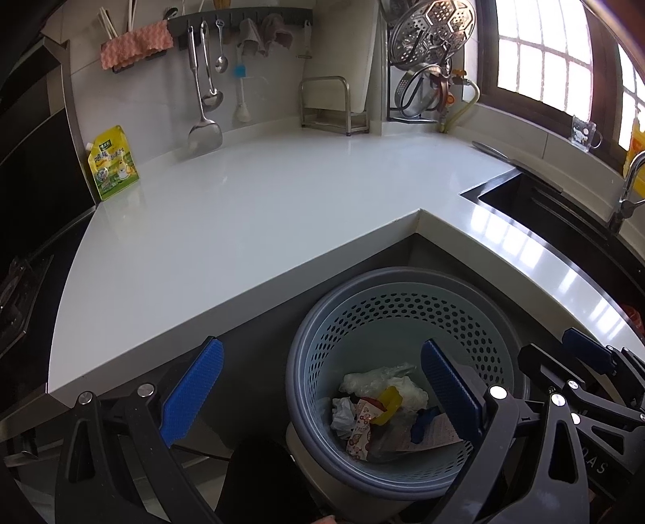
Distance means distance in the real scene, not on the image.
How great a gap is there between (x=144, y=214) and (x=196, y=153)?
317 mm

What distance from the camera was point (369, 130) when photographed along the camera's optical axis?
61.4 cm

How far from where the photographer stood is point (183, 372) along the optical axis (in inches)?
3.01

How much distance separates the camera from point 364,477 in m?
0.139

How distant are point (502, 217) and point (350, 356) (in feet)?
1.050

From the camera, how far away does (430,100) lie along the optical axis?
1.704 ft

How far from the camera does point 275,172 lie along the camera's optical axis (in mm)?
396

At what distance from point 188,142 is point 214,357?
63.0cm

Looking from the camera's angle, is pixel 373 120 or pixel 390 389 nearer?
pixel 390 389

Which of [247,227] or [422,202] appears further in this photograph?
[422,202]

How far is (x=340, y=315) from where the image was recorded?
30.1 centimetres

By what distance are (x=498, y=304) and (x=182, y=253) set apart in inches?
14.84

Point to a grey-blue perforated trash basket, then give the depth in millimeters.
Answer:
(403,293), 324 millimeters

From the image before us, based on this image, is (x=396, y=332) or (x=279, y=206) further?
(x=396, y=332)

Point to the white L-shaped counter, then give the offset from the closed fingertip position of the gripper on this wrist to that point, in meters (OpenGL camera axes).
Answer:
(262, 210), offset (-0.075, 0.109, -0.167)

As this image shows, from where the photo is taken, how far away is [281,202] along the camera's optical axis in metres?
0.309

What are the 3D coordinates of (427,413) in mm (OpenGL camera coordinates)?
(163, -223, -312)

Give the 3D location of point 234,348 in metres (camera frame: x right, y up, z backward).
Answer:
(-0.091, -0.081, -0.235)

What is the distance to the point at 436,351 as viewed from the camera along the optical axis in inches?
3.69

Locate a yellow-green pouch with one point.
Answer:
(112, 168)

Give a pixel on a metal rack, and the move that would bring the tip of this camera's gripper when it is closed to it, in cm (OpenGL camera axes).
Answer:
[333, 108], offset (3.1, 47.9, -44.6)
